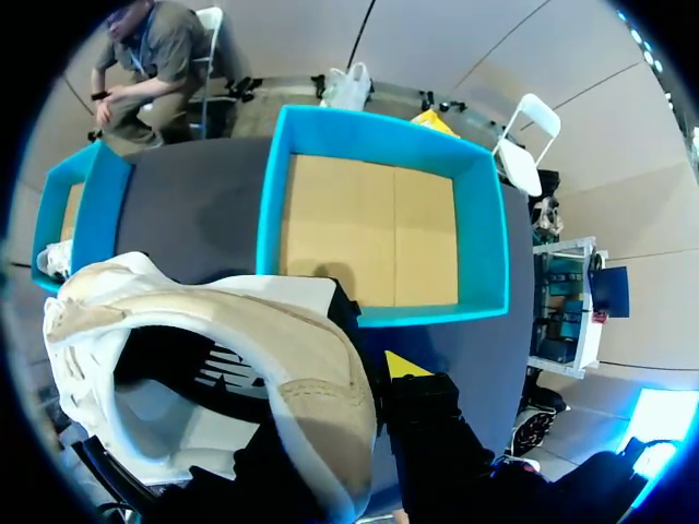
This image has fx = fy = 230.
Prompt: I need to know if the spot at pixel [376, 294] is closer than 9in to the camera.
Response: No.

Prompt: Determine whether the spot at pixel [480, 274] is located at a distance greater than 6in from the camera.
Response: Yes.

Prompt: What depth would a depth sensor at the camera report for the spot at pixel [434, 276] in inches?
Response: 17.5in.

Prompt: What's the depth to the spot at pixel [318, 104] in inches?
Response: 48.0in.

Prompt: Can you tell how far the spot at pixel [425, 336] is from the camera in inches?
Response: 17.2in.

